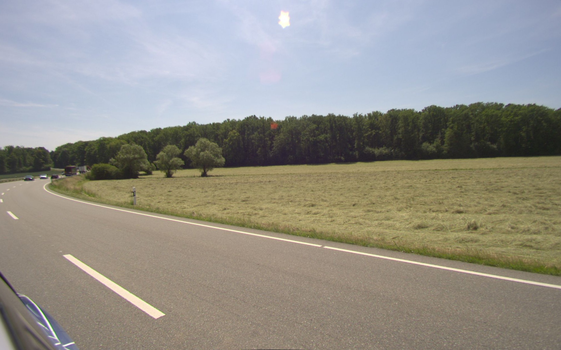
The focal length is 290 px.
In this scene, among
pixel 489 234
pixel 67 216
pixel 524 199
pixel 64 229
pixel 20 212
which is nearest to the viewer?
pixel 64 229

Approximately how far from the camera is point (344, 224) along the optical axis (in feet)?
46.3

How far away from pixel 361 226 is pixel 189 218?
24.8ft

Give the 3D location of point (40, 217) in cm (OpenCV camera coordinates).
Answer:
(-963, 174, 1193)

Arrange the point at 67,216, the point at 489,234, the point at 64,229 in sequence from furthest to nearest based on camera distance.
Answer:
1. the point at 67,216
2. the point at 489,234
3. the point at 64,229

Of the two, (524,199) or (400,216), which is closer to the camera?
(400,216)

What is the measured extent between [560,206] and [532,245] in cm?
944

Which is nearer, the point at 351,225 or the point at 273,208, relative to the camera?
the point at 351,225

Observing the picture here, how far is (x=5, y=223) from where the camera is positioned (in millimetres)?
10252

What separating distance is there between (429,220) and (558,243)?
196 inches

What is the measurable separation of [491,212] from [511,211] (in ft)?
3.72

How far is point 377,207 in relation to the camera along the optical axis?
1891 cm

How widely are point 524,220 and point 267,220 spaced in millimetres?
11670

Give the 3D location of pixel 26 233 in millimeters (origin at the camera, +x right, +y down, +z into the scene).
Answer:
(-7039, 1634, 8218)

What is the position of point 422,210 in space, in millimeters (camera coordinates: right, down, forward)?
(7949, 1939, 15845)

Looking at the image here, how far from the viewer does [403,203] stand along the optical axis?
63.2ft

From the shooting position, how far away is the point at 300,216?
16735 mm

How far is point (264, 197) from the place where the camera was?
30.4m

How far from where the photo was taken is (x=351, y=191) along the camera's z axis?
31.2 metres

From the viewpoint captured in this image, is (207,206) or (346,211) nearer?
(346,211)

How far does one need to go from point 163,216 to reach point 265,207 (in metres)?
10.2

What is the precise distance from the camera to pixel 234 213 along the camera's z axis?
64.0ft

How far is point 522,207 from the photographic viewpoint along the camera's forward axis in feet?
48.0
